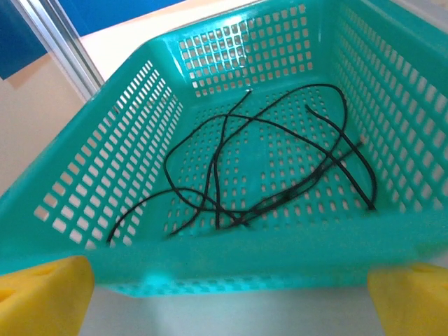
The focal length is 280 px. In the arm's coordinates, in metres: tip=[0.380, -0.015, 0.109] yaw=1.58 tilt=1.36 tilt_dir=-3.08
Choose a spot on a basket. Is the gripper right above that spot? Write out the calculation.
Basket: at (209, 259)
Going straight down, the gripper lands at: (229, 270)
Gap right in the image ≈ -0.006 m
Gap up in the image ≈ 0.003 m
Image right, in the arm's axes = (cos(yaw), sin(yaw)) = (cos(1.58), sin(1.58)) = (-0.009, 1.000)
Image up, in the arm's axes = (-sin(yaw), cos(yaw)) = (-1.000, -0.009)
Move = gap right × image right + gap up × image up = -0.006 × (-0.009, 1.000) + 0.003 × (-1.000, -0.009) = (-0.003, -0.006) m
New position = tip + move = (0.380, -0.015) + (-0.003, -0.006) = (0.377, -0.021) m
Length of the move = √((-0.003)² + (-0.006)²) = 0.007 m
Lined up (within 0.02 m)? 0.007 < 0.02, so yes
